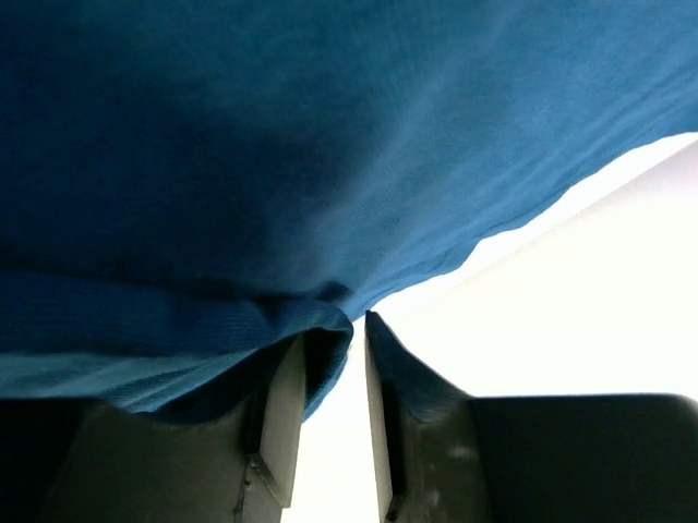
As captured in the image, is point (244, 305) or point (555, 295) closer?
point (244, 305)

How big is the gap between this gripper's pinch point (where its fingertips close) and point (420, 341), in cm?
37.4

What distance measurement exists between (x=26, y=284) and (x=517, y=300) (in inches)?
18.61

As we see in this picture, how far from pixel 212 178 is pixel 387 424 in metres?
0.052

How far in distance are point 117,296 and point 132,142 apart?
0.032 m

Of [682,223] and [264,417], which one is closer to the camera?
[264,417]

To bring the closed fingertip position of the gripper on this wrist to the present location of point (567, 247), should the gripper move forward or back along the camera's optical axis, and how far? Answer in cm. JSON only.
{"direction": "forward", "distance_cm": 31.3}

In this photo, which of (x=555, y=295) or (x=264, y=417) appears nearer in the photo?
(x=264, y=417)

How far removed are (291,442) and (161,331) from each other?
0.045m

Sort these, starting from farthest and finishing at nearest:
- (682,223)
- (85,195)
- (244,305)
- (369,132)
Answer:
(682,223) > (244,305) > (369,132) > (85,195)

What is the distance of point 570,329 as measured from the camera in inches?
18.04

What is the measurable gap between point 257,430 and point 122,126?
0.171 ft

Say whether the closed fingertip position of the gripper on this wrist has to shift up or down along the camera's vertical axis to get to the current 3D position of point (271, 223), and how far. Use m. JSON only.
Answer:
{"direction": "up", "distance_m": 0.028}

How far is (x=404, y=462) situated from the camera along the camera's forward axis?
5.3 centimetres

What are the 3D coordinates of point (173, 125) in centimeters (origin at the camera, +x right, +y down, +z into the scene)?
(-2.6, -2.1, 6.4)

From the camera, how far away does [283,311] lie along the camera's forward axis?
12.2 centimetres

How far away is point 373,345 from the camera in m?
0.112

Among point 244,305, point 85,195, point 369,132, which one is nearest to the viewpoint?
point 85,195

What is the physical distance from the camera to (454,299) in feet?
1.625

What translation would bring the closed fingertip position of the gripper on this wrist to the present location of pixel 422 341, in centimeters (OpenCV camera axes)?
(8.9, 7.1, 35.6)

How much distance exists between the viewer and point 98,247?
7.4cm

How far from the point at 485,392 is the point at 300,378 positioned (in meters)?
0.407

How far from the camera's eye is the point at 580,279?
457 millimetres

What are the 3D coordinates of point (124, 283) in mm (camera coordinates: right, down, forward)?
(-43, 4, 82)

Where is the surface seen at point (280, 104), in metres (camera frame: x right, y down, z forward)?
(-0.011, -0.026, 0.070)

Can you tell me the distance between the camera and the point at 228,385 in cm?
8.6

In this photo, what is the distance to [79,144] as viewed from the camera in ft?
0.192
